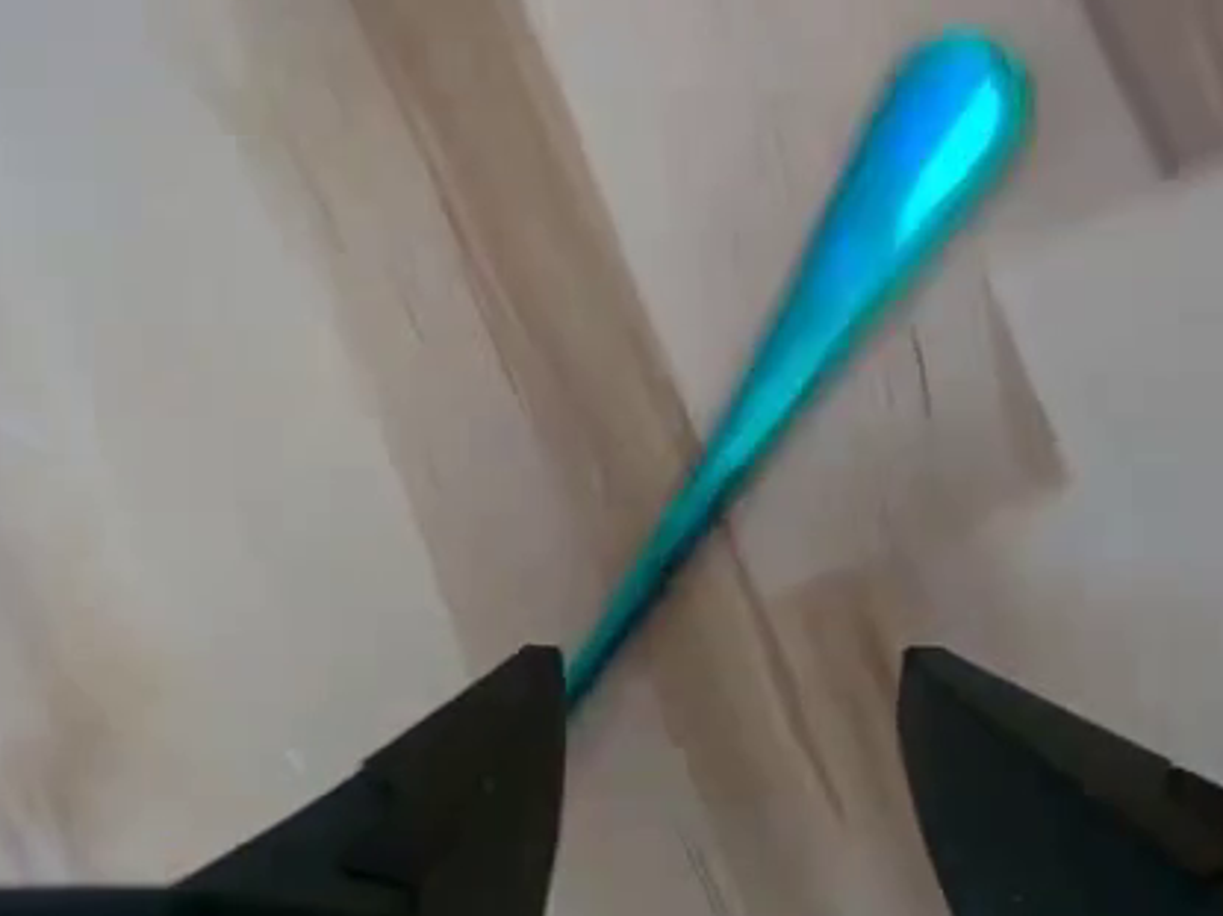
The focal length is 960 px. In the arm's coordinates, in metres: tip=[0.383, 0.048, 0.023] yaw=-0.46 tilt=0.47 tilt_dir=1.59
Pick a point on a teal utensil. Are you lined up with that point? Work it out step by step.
Teal utensil: pixel (944, 136)
Spot straight below the gripper: (773, 671)
Offset right in the image: about 0.024 m
Offset up in the image: about 0.071 m
Image right, in the arm's axes = (cos(yaw), sin(yaw)) = (cos(-0.46), sin(-0.46)) = (0.896, -0.444)
Image up, in the arm's axes = (-sin(yaw), cos(yaw)) = (0.444, 0.896)
Move = offset right * image right + offset up * image up = 0.024 * (0.896, -0.444) + 0.071 * (0.444, 0.896) = (0.053, 0.053) m
Goal = tip + move = (0.383, 0.048) + (0.053, 0.053) = (0.436, 0.101) m
Length of the move = sqrt(0.053^2 + 0.053^2) = 0.075 m
Lined up (within 0.02 m)? 0.075 >= 0.02, so no
